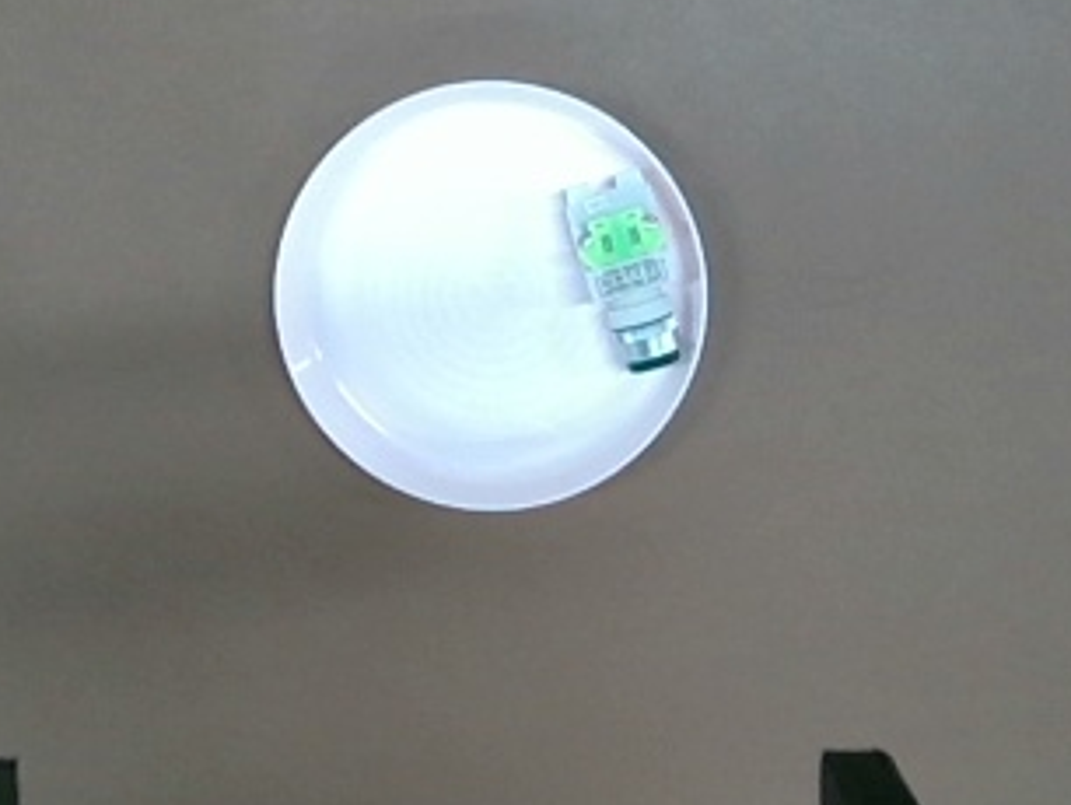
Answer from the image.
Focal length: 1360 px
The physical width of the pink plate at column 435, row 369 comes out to 186 millimeters.
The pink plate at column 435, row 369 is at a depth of 591 millimeters.
